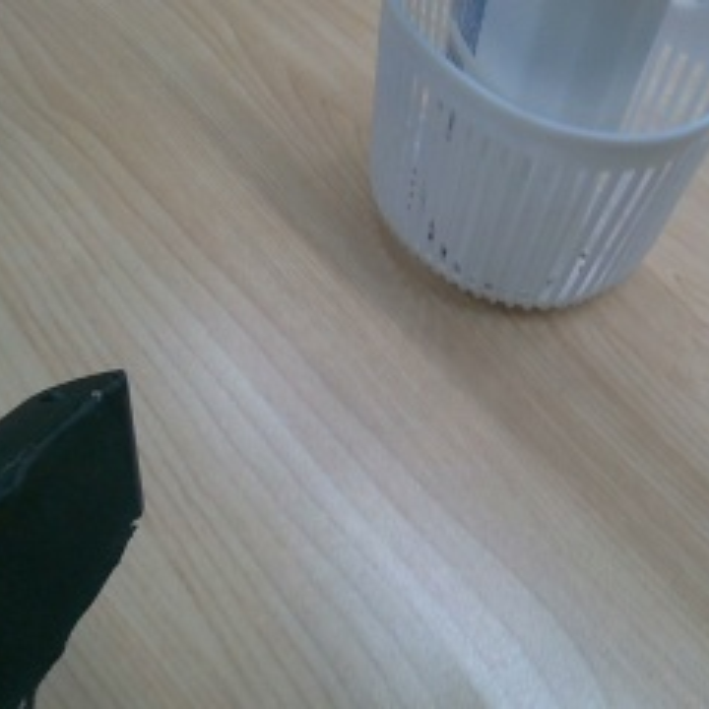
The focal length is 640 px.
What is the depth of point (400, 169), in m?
0.238
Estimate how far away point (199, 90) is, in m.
0.328
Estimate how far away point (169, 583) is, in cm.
19.0
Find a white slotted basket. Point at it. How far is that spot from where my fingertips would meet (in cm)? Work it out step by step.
Where the fingertips would meet: pixel (442, 391), depth ≈ 11.2 cm
White slotted basket: pixel (524, 199), depth ≈ 20.3 cm
Ahead = object depth − fingertip depth = 20.3 − 11.2 = 9.1 cm
Right of the fingertips ≈ 3.3 cm
Down from the fingertips ≈ -5.5 cm
Total distance = √(ahead² + right² + down²) = √(9.1² + 3.3² + (-5.5)²) = 11.1 cm
